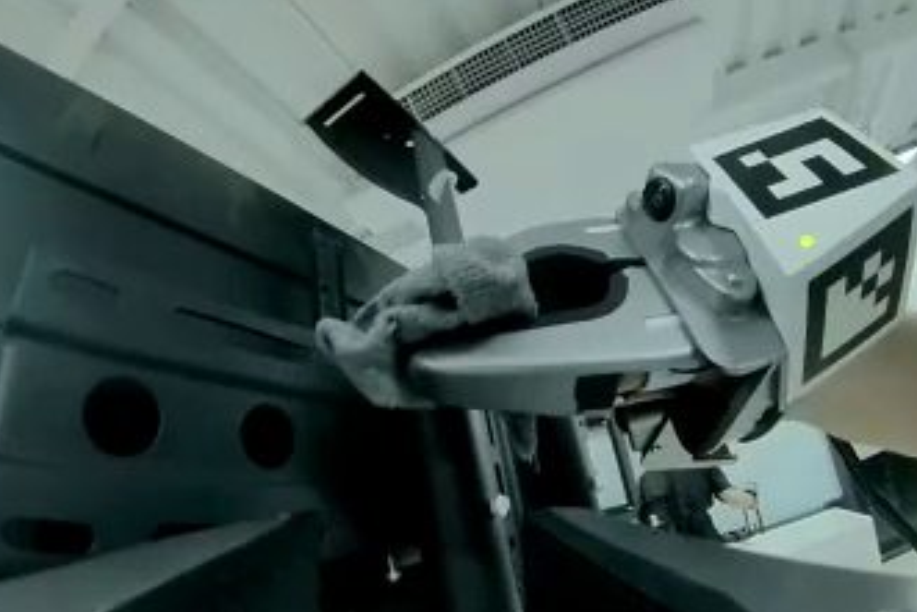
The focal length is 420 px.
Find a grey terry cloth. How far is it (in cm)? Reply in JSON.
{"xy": [469, 283], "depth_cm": 13.1}
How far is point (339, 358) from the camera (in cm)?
14.9
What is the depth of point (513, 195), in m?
1.925
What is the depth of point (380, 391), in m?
0.154
